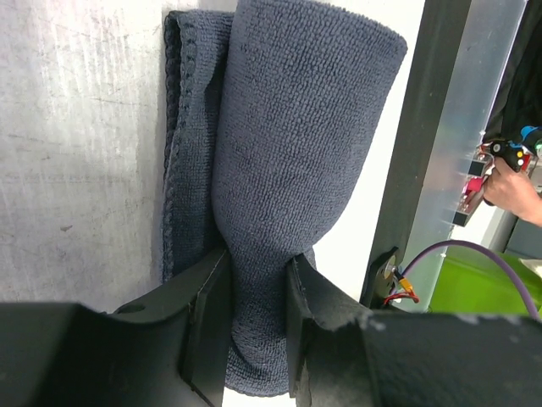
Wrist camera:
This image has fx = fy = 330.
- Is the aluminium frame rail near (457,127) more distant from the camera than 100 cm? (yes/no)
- No
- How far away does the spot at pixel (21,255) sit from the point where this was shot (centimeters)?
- Close to 9.1 cm.
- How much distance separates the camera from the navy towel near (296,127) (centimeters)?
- Estimated at 9.9 cm.
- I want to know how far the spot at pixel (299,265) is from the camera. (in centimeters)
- Approximately 10.8 cm.
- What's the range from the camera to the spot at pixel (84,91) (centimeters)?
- Roughly 9.1 cm from the viewpoint.
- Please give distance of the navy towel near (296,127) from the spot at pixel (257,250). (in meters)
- approx 0.044 m
